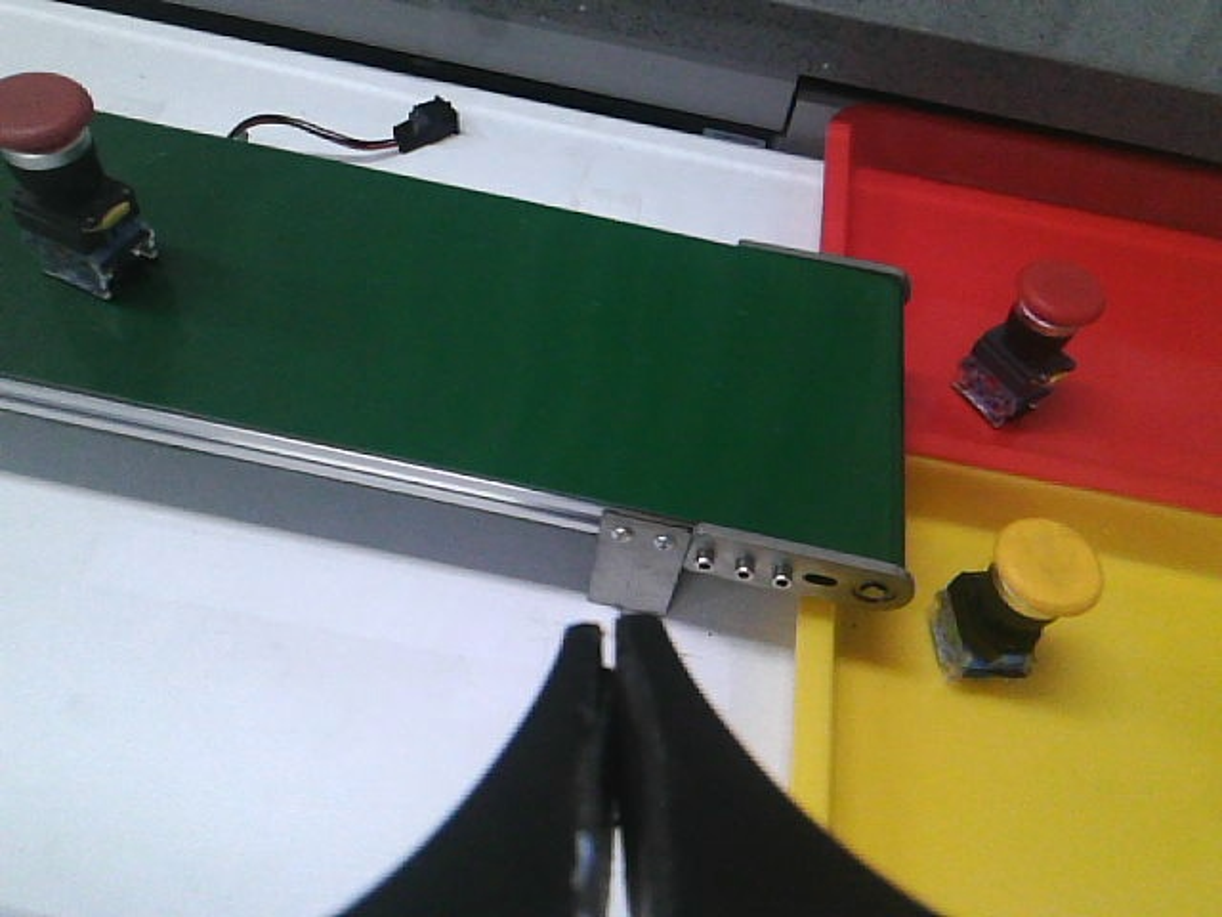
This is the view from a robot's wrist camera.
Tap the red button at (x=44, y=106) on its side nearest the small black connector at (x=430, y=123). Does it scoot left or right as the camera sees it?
left
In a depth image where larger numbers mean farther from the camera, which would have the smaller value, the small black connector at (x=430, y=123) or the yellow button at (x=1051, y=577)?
the yellow button
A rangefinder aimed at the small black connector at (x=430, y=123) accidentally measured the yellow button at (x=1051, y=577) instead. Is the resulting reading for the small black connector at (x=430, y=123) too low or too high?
too low
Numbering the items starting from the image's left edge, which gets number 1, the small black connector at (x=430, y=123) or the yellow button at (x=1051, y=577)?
the small black connector
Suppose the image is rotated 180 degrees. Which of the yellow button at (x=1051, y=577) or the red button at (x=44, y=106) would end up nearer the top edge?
the yellow button
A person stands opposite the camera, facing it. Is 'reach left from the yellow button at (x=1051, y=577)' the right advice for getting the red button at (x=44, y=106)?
no
